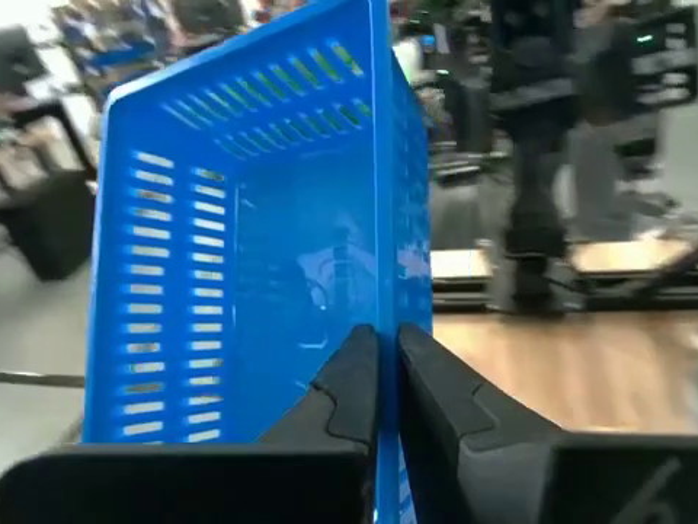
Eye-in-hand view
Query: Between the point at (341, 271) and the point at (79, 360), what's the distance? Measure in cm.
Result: around 271.5 cm
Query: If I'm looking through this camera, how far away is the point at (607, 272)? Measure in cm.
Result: around 69.8 cm
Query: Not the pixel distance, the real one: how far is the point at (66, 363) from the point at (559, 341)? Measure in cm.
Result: around 254.9 cm
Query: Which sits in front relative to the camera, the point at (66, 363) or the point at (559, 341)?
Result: the point at (559, 341)
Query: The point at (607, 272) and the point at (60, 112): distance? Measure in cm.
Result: around 445.1 cm
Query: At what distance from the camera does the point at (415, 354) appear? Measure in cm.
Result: around 8.7 cm
